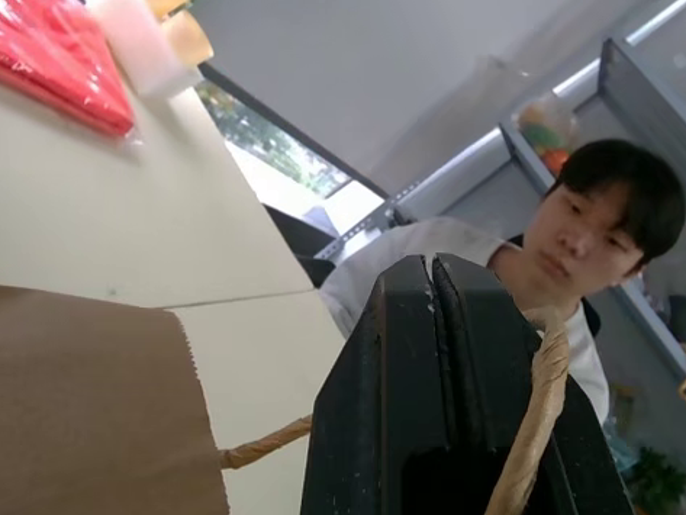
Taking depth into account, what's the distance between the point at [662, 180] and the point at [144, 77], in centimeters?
67.8

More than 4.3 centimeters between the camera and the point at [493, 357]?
yes

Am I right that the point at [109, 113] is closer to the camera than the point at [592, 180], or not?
yes

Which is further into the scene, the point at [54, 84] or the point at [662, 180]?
point at [662, 180]

